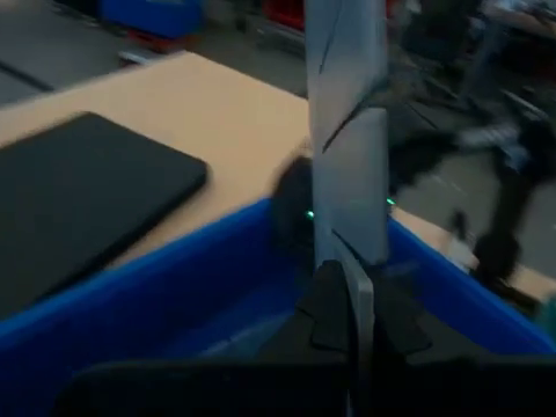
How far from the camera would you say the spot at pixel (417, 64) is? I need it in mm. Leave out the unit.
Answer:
3299
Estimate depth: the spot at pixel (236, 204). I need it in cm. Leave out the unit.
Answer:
79.1
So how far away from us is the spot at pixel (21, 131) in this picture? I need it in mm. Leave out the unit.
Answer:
869
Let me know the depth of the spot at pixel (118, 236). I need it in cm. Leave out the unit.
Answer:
64.0
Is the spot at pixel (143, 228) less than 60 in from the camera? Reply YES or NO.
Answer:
YES
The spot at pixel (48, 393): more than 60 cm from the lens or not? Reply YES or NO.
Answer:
NO
